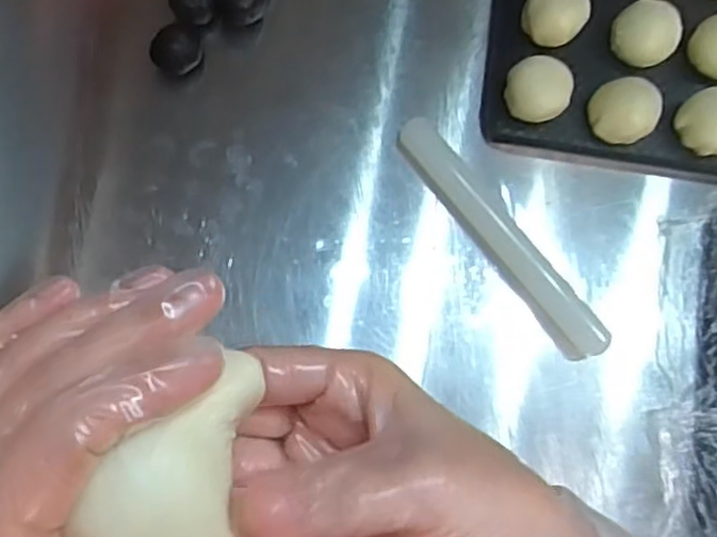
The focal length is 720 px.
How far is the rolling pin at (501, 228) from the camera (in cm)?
55.8
